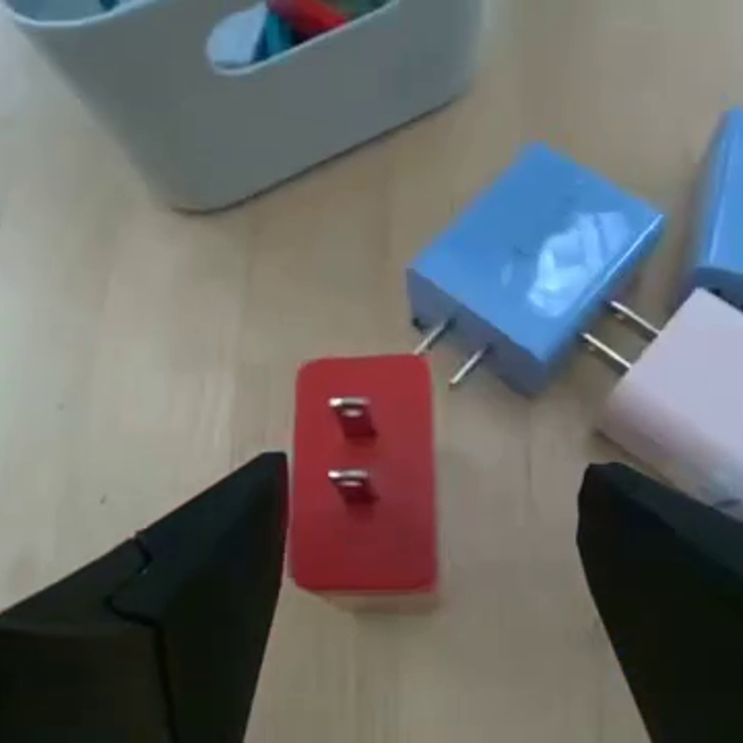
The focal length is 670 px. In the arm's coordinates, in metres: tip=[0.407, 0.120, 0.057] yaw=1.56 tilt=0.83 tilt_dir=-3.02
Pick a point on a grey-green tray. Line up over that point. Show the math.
Grey-green tray: at (339, 104)
Where the gripper would land: (456, 557)
Gap right in the image ≈ -0.027 m
Gap up in the image ≈ 0.132 m
Image right, in the arm's axes = (cos(yaw), sin(yaw)) = (cos(1.56), sin(1.56)) = (0.011, 1.000)
Image up, in the arm's axes = (-sin(yaw), cos(yaw)) = (-1.000, 0.011)
Move = gap right · image right + gap up · image up = -0.027 · (0.011, 1.000) + 0.132 · (-1.000, 0.011) = (-0.132, -0.026) m
Target = tip + move = (0.407, 0.120) + (-0.132, -0.026) = (0.275, 0.094) m
Length of the move = √((-0.132)² + (-0.026)²) = 0.135 m
Already lined up (within 0.02 m)? 0.135 ≥ 0.02, so no
